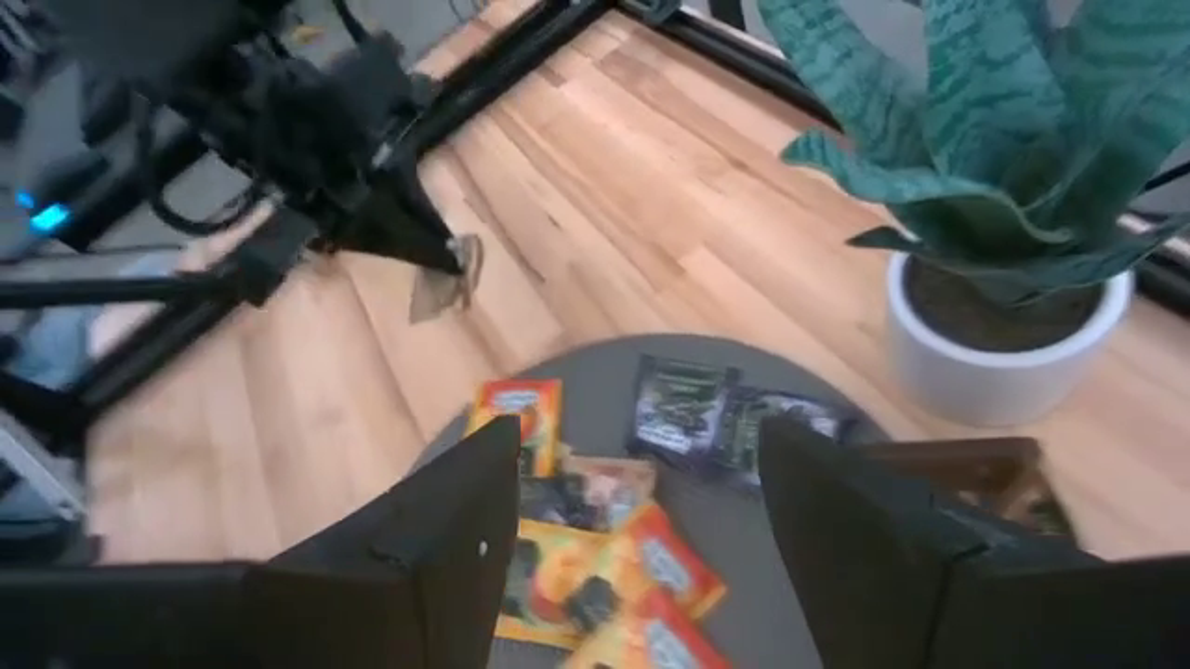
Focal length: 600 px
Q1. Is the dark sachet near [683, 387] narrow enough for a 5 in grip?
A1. Yes

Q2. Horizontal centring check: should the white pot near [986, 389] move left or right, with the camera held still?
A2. Left

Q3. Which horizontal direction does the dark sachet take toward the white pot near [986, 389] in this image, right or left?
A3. Right

